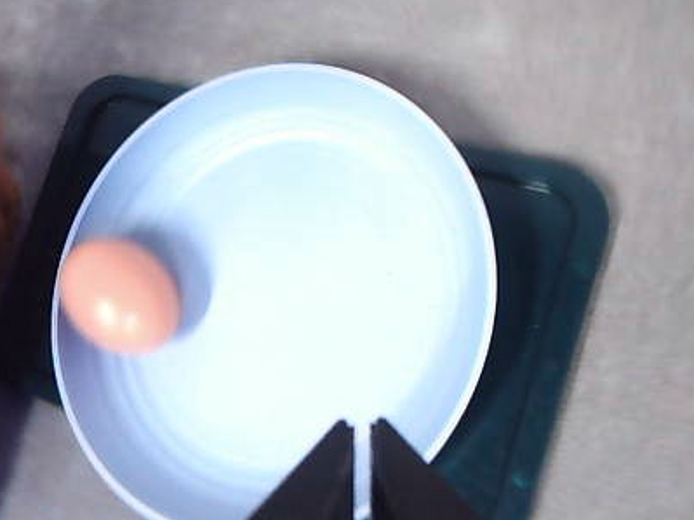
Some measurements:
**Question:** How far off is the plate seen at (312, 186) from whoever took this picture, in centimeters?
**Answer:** Its depth is about 34.5 cm.

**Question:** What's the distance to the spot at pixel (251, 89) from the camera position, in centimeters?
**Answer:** 34.4 cm or so.

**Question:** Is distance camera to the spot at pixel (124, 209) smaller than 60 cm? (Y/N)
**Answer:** Y

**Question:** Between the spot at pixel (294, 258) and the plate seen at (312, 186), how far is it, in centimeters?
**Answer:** That's roughly 3.2 cm.

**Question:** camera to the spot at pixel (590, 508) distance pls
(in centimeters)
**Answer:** Approximately 29.6 cm.

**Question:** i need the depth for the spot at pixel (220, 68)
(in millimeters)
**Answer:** 384 mm.

